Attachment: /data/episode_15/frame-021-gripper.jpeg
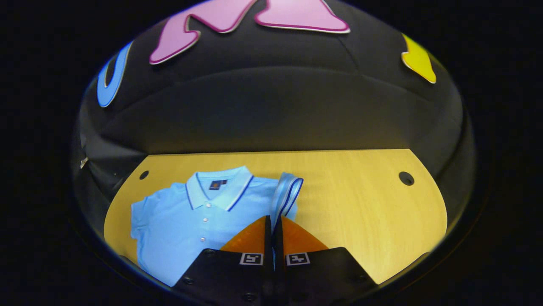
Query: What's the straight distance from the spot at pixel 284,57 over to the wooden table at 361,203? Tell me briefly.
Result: ~31.6 centimeters
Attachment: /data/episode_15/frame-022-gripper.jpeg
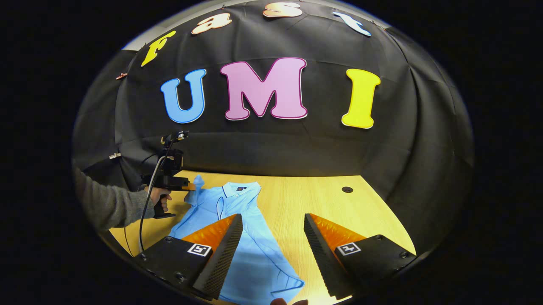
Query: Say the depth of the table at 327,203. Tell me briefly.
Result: It's about 44.2 centimeters away.
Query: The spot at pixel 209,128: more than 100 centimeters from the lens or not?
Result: No.
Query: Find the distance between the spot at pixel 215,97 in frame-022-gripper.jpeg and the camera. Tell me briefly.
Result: Approximately 49.9 centimeters.
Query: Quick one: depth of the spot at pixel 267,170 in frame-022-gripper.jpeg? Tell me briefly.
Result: 67.0 centimeters or so.
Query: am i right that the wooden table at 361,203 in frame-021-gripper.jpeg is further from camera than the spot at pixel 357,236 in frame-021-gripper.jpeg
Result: Yes.
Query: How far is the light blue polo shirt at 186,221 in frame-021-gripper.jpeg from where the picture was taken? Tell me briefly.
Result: It's 19.8 centimeters away.
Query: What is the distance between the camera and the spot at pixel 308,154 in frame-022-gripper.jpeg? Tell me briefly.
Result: That's 60.0 centimeters.
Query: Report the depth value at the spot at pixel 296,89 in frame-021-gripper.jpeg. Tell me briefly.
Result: Somewhere near 21.2 centimeters.
